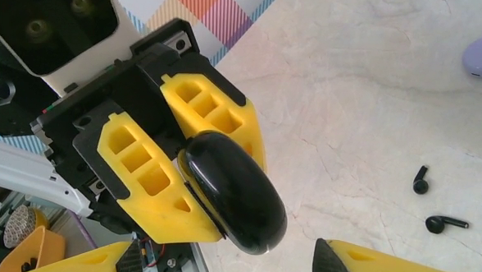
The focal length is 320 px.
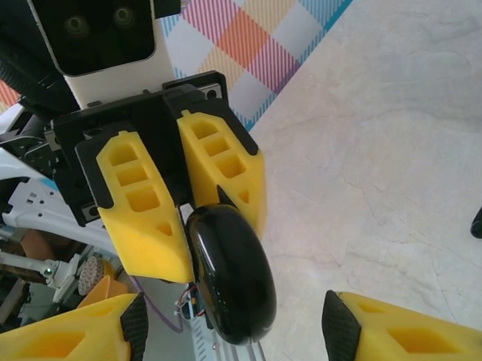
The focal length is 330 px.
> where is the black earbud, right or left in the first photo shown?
Right.
